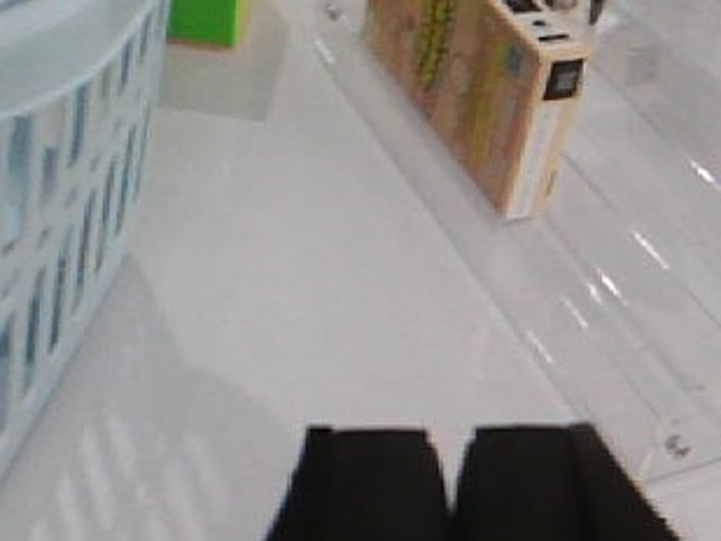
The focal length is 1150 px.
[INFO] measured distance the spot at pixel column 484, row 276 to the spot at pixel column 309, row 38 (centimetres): 19.6
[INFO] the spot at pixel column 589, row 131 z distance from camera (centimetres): 56.2
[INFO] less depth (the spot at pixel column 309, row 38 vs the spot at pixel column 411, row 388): spot at pixel column 411, row 388
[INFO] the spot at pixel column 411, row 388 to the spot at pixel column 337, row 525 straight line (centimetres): 32.0
